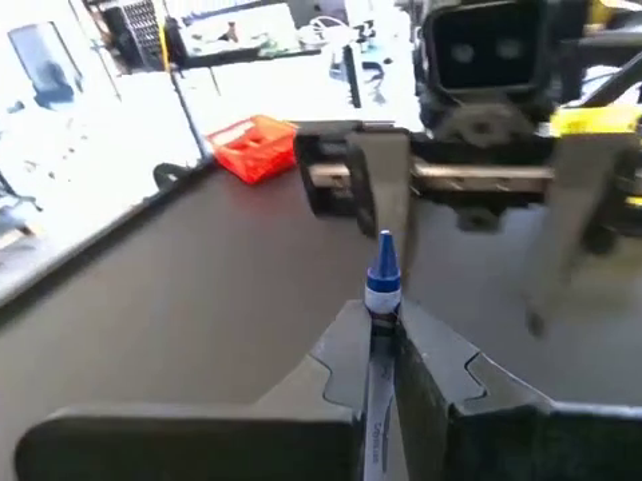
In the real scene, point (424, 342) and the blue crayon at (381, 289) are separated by 2.2cm, point to point.
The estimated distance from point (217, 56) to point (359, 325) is 247.7cm.
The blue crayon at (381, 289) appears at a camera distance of 9.8cm.
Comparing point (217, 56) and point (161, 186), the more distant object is point (217, 56).
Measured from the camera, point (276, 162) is 67.1cm away.
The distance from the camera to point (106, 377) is 39.2cm.
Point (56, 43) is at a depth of 386.1cm.
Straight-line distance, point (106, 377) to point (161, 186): 40.4cm.
